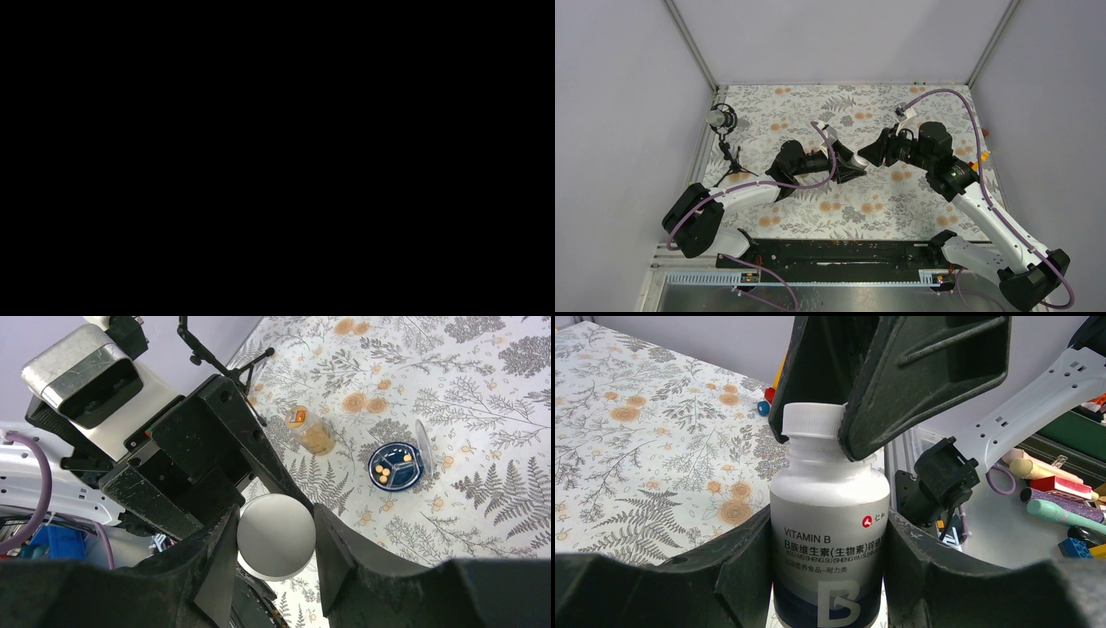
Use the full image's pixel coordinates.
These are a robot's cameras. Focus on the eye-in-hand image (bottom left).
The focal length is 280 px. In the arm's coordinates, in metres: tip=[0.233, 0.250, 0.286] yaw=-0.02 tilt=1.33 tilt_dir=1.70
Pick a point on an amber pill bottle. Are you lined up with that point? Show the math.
Amber pill bottle: pixel (310, 432)
Where the gripper would land, going straight down: (276, 510)
Error right in the image ≈ -0.072 m (measured parallel to the ground, though from here the point appears right of the landing spot)
Error up in the image ≈ 0.183 m
Image right, in the arm's axes = (cos(yaw), sin(yaw)) = (cos(-0.02), sin(-0.02)) = (1.000, -0.020)
Image up, in the arm's axes = (-sin(yaw), cos(yaw)) = (0.020, 1.000)
Move = error right · image right + error up · image up = -0.072 · (1.000, -0.020) + 0.183 · (0.020, 1.000) = (-0.068, 0.184) m
New position = tip + move = (0.233, 0.250) + (-0.068, 0.184) = (0.165, 0.434) m
Distance to move = √((-0.068)² + 0.184²) = 0.196 m
Lined up (within 0.02 m)? 0.196 ≥ 0.02, so no
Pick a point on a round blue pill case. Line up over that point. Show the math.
Round blue pill case: pixel (394, 467)
Where the gripper would land, going straight down: (276, 510)
Error right in the image ≈ 0.025 m
Error up in the image ≈ 0.125 m
Image right, in the arm's axes = (cos(yaw), sin(yaw)) = (cos(-0.02), sin(-0.02)) = (1.000, -0.020)
Image up, in the arm's axes = (-sin(yaw), cos(yaw)) = (0.020, 1.000)
Move = error right · image right + error up · image up = 0.025 · (1.000, -0.020) + 0.125 · (0.020, 1.000) = (0.028, 0.124) m
New position = tip + move = (0.233, 0.250) + (0.028, 0.124) = (0.261, 0.374) m
Distance to move = √(0.028² + 0.124²) = 0.127 m
Lined up before the move (within 0.02 m)? 0.127 ≥ 0.02, so no
